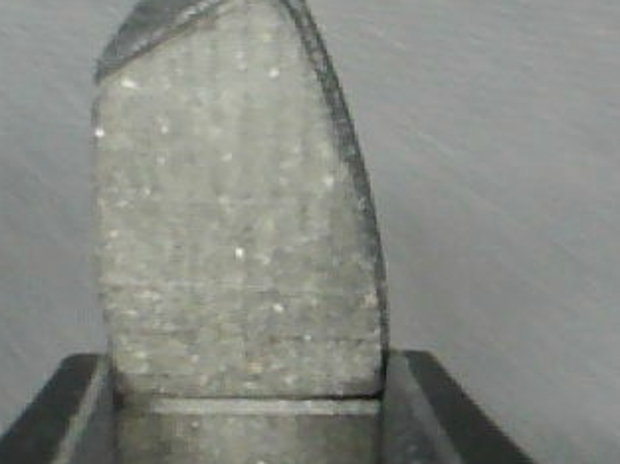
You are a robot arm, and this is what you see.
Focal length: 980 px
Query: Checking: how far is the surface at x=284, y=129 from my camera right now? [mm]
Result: 114 millimetres
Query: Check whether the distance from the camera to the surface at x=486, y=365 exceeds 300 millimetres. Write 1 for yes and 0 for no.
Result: 0
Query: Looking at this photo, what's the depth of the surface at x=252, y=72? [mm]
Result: 112 millimetres
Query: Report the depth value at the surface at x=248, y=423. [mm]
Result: 121 millimetres
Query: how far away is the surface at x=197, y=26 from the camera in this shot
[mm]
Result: 110 millimetres
